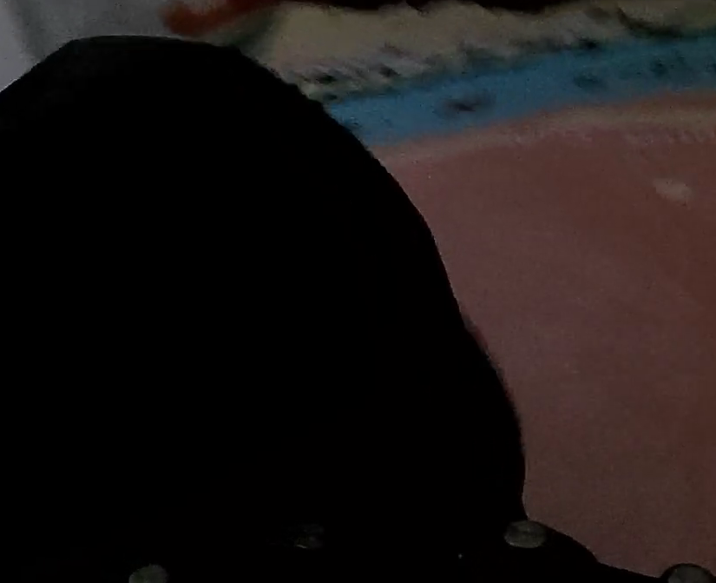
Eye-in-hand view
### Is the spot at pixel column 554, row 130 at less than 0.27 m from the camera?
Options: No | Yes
No

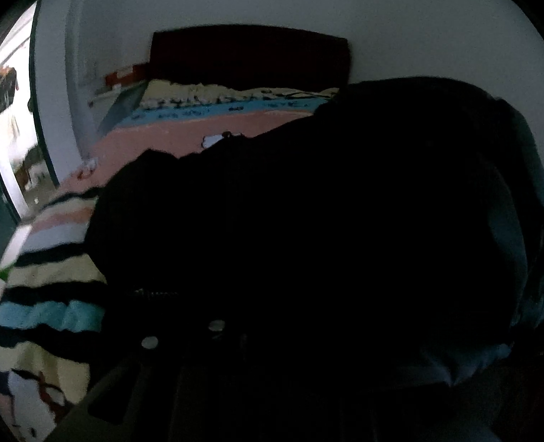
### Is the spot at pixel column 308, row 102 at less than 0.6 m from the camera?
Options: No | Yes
No

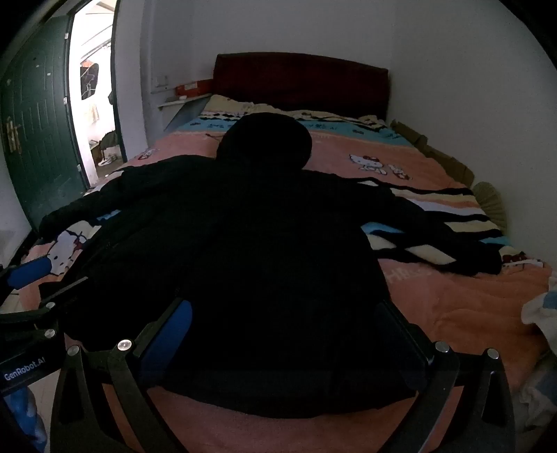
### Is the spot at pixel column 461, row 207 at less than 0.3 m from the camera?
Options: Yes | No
No

